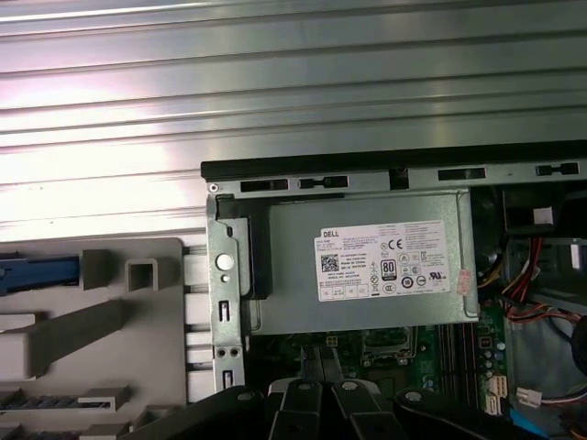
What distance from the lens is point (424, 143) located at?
37.6 centimetres

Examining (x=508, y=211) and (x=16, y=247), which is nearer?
(x=508, y=211)

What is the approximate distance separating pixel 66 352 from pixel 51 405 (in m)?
0.120

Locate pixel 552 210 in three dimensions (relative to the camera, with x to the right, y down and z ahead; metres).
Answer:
(0.155, -0.009, 0.215)

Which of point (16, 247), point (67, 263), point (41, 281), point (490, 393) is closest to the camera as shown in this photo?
point (41, 281)

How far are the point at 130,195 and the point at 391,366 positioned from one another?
31.4 centimetres

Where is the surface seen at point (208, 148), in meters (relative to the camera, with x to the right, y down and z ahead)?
(-0.088, -0.080, 0.378)

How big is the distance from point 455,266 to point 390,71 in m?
0.250

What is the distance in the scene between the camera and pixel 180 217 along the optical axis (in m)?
0.376

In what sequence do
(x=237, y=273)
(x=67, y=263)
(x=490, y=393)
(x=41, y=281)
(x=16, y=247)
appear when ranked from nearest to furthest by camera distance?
1. (x=237, y=273)
2. (x=41, y=281)
3. (x=67, y=263)
4. (x=490, y=393)
5. (x=16, y=247)

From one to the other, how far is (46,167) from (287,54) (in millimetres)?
282

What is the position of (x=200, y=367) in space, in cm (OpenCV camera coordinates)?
(-9.5, 14.6, 37.1)

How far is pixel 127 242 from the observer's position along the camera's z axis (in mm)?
371

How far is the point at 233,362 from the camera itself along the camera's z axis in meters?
0.197

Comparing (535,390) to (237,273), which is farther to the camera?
(535,390)

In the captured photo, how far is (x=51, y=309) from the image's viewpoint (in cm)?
36.7

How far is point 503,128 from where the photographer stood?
37.6 cm

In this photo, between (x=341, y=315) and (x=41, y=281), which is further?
(x=41, y=281)

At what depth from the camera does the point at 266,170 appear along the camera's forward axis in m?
0.204

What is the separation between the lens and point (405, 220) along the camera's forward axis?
0.213 m

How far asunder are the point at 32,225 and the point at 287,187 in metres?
0.322

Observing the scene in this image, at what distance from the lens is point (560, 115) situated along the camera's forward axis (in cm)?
37.6

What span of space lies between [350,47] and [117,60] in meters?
0.248
